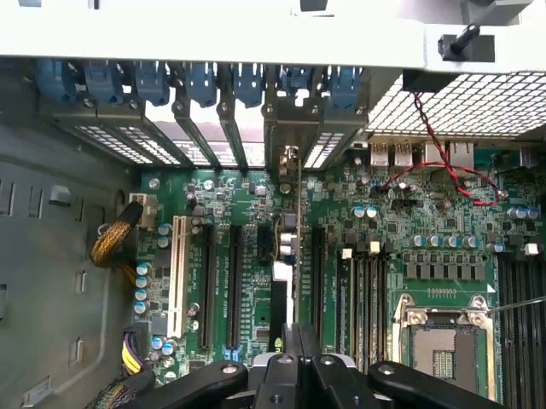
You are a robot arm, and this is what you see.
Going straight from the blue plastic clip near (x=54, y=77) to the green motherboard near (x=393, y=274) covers 0.240 m.
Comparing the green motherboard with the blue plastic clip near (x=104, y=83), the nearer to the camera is the blue plastic clip.
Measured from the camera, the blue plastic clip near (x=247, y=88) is 0.139 m away.
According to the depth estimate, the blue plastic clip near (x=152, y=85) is 0.138 m from the camera.
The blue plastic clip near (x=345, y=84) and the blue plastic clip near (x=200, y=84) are 0.060 m apart.
